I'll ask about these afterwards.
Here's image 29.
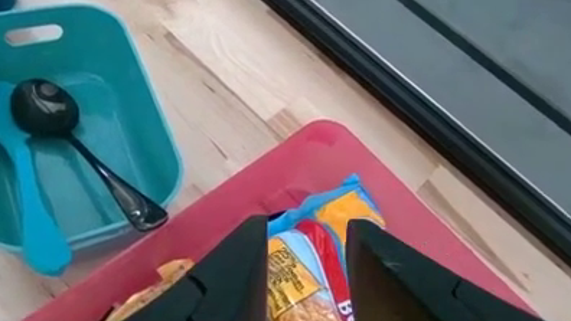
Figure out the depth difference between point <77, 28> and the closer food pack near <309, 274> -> Depth difference is 56 mm.
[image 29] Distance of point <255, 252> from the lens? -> 84 mm.
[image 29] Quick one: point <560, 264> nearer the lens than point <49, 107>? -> no
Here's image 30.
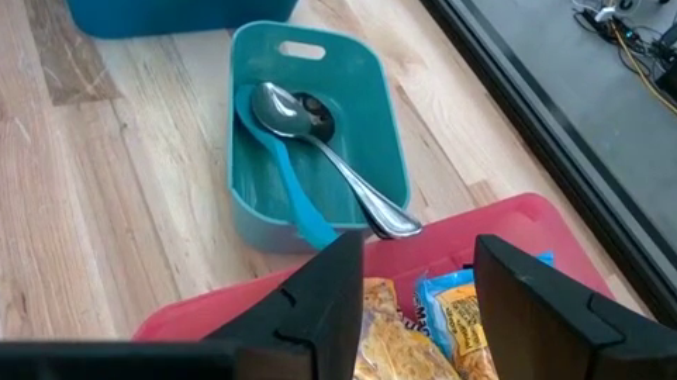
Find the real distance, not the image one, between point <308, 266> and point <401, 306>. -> 193 mm
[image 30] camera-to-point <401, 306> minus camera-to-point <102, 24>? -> Around -64 mm, I think.
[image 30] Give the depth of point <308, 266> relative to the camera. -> It's about 87 mm away.
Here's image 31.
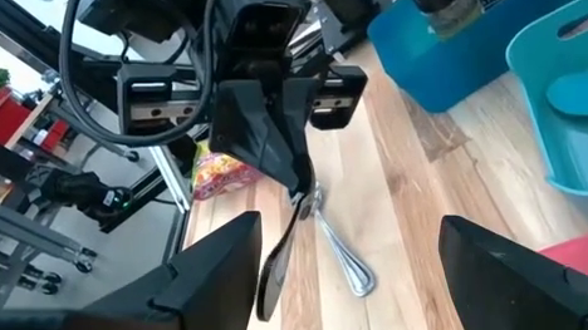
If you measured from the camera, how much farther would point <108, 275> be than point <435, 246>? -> 2574 mm farther.
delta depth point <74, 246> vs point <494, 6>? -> I'd say 2765 mm.
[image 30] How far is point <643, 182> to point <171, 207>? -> Best guess: 2203 mm.
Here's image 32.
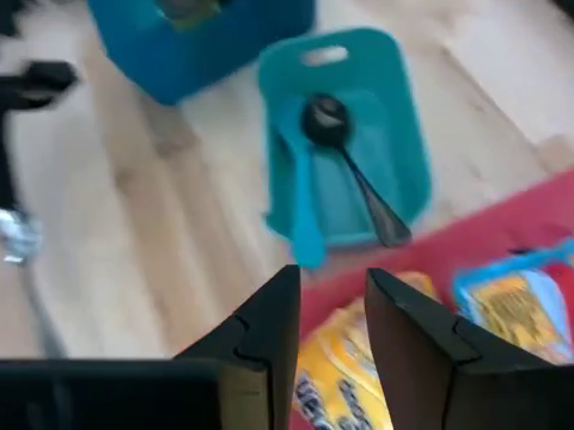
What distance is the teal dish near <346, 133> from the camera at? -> Roughly 296 mm from the viewpoint.
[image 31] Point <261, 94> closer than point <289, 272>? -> yes
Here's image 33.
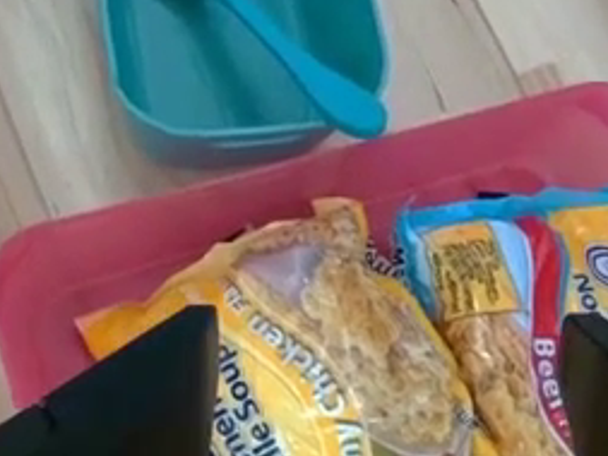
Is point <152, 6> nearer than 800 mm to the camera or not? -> yes
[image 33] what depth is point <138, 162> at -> It's 329 mm away.
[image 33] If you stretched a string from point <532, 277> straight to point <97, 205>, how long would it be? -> approx 175 mm
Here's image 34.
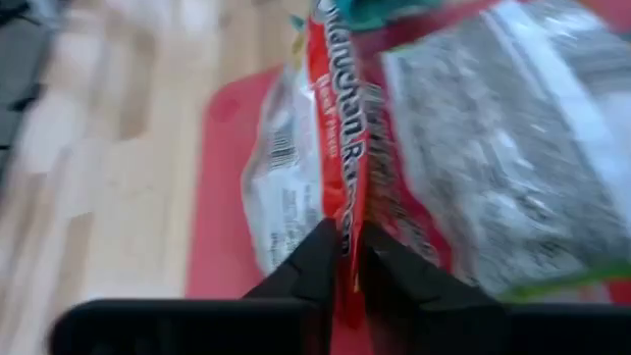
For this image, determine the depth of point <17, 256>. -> 347 mm, roughly.
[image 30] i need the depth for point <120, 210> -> Maybe 281 mm.
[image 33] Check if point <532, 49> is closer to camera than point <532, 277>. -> no
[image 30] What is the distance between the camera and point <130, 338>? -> 248 mm.
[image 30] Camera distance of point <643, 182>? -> About 1929 mm.
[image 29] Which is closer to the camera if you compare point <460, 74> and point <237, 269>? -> Going with point <237, 269>.
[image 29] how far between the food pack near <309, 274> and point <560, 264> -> That's roughly 233 mm.
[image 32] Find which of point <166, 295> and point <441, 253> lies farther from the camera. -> That would be point <166, 295>.
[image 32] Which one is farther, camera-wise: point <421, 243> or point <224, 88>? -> That would be point <224, 88>.
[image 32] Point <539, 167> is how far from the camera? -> Somewhere near 273 mm.
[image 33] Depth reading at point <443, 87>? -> Estimated at 373 mm.
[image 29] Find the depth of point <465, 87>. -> I'd say 1849 mm.
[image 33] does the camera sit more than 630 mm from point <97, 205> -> no
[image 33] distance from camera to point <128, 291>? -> It's 306 mm away.
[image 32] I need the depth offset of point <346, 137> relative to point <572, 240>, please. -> About 85 mm further away.
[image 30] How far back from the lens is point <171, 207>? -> 291 mm.
